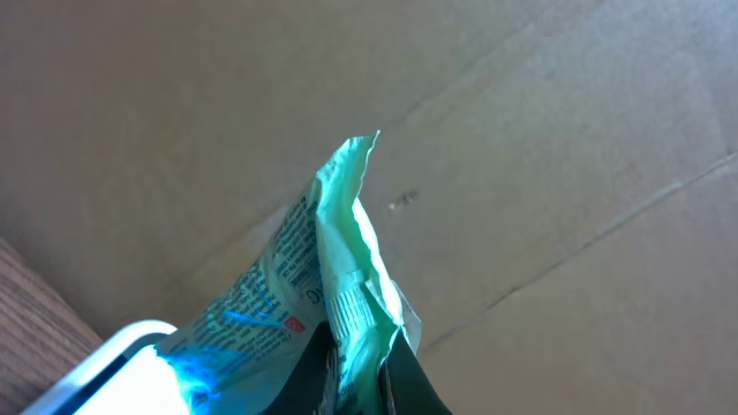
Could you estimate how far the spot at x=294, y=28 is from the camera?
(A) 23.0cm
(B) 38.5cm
(A)
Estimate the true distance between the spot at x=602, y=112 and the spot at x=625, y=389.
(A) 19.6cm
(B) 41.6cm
(A)
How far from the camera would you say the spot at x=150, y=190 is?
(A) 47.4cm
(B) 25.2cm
(B)
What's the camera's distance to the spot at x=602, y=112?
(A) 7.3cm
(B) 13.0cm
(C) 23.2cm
(C)
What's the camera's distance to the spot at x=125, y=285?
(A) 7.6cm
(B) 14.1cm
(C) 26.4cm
(C)
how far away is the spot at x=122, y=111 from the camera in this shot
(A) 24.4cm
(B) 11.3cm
(A)
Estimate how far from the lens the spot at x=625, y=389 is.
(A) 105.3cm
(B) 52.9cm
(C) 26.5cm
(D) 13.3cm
(C)
